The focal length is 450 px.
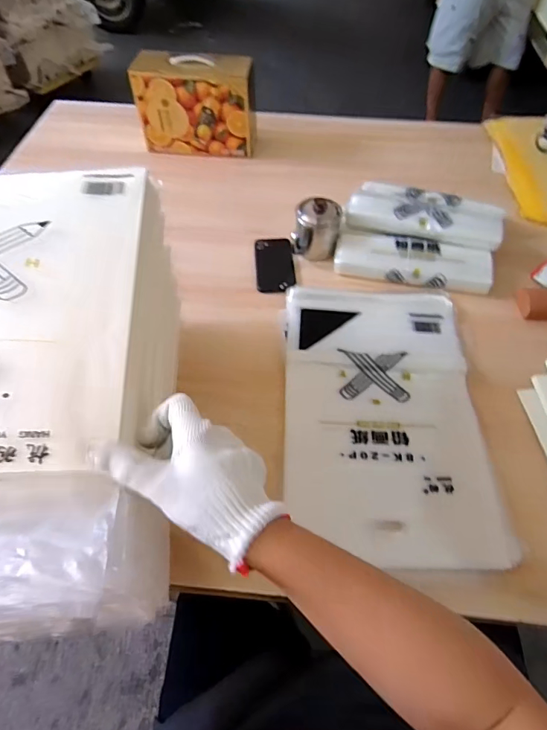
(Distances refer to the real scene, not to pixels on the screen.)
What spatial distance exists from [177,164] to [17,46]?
184.1 centimetres

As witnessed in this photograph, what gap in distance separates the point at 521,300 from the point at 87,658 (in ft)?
4.34

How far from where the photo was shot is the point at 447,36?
6.290 feet

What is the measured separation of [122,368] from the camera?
0.37 m

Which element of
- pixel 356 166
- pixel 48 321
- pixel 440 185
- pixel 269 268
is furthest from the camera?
pixel 356 166

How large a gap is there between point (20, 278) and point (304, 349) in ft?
1.48

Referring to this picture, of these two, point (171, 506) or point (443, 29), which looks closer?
point (171, 506)

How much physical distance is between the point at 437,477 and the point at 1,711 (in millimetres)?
1203

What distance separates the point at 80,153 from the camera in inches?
42.78

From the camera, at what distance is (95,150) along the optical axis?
3.600 feet

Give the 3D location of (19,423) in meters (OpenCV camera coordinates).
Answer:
(-0.183, 0.042, 0.327)

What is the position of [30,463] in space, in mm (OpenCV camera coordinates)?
(-171, 69, 318)

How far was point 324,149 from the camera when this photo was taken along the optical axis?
1.16 meters

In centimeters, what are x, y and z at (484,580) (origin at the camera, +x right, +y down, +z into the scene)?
(26.3, 26.9, 55.4)

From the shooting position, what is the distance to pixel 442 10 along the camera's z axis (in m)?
1.89

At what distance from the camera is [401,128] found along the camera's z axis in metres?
1.16

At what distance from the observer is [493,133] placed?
1.07 m

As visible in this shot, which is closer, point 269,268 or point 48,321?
point 48,321

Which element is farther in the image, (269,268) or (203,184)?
(203,184)

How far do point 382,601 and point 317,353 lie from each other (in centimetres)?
48.8

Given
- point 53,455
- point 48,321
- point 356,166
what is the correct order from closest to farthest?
point 53,455, point 48,321, point 356,166

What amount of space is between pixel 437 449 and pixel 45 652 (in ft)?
3.83

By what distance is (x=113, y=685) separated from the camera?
3.717 ft
